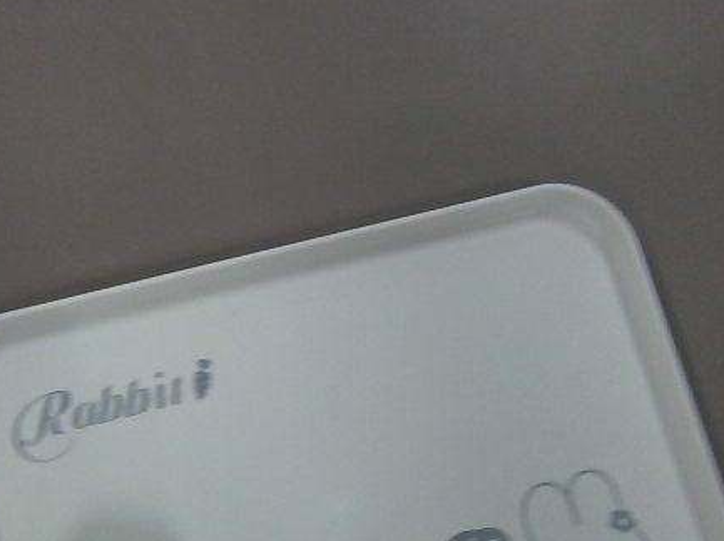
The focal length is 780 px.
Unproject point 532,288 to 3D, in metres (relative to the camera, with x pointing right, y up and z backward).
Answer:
(0.074, -0.008, -0.345)

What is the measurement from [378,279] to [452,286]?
0.032 m

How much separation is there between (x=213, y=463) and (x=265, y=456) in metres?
0.022

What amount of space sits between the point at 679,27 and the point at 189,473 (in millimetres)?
298

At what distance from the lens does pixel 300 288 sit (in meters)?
0.335

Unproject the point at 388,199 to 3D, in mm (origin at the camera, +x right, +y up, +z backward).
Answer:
(12, 31, -347)

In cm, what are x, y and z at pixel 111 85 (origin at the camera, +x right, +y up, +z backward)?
(-11.1, 8.2, -34.3)

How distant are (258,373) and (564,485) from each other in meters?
0.137

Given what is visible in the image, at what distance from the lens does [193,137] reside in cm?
34.3

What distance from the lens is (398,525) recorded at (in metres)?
0.322

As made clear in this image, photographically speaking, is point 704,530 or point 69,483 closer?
point 69,483

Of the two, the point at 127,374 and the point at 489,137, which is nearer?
the point at 127,374

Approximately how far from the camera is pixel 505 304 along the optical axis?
13.50 inches

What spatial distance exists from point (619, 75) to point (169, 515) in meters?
0.278

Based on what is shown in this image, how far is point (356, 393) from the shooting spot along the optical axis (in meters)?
0.330

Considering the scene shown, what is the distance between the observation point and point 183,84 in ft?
1.137

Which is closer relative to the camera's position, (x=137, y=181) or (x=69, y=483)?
(x=69, y=483)

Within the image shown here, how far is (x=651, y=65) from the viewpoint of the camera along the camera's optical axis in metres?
0.371

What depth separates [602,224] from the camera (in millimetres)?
348

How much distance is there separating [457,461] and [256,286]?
0.371ft

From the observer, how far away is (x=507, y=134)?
358mm
